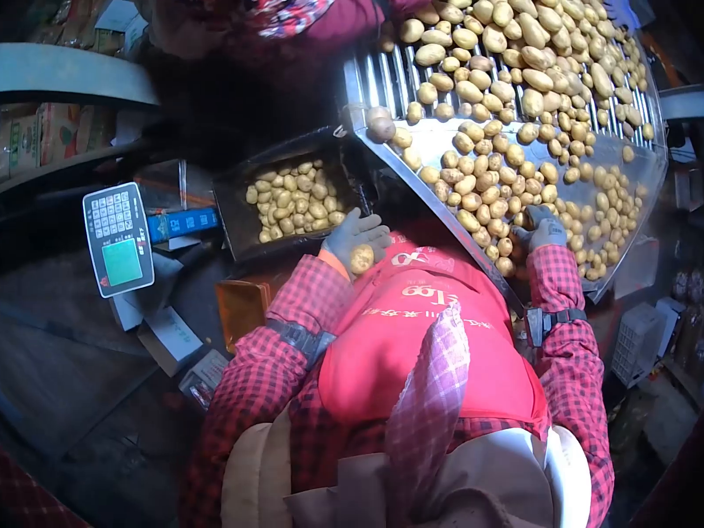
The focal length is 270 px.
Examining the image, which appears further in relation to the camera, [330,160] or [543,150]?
[330,160]

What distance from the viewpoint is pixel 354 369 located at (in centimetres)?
24.0

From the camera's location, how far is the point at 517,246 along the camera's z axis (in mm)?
505

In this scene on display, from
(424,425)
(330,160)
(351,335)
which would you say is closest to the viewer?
(424,425)

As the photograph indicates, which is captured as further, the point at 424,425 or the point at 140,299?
the point at 140,299

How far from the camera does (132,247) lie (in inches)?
17.39

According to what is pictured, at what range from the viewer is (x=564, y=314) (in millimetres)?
352

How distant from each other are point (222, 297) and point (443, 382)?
90.2 centimetres

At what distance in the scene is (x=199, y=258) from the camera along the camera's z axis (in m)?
1.597

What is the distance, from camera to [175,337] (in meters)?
1.615

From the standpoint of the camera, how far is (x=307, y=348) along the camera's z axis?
40.8cm

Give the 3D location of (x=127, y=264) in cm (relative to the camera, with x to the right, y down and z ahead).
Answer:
(-48.4, 0.2, 43.9)

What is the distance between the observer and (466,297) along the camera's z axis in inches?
16.36

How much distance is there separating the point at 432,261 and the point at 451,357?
1.514ft

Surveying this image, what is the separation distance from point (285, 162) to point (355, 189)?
26.6 centimetres

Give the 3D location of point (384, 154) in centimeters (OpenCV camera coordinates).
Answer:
(6.1, -20.2, 47.1)

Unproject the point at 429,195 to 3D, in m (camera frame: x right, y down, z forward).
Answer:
(0.147, -0.129, 0.490)

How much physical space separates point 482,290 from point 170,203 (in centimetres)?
127.2

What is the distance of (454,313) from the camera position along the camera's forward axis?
6.07 inches

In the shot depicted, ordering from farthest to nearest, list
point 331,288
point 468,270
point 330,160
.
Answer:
1. point 330,160
2. point 468,270
3. point 331,288

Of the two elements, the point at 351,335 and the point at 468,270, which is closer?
the point at 351,335

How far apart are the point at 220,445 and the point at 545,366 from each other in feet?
1.409

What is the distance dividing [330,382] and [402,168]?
0.396 metres
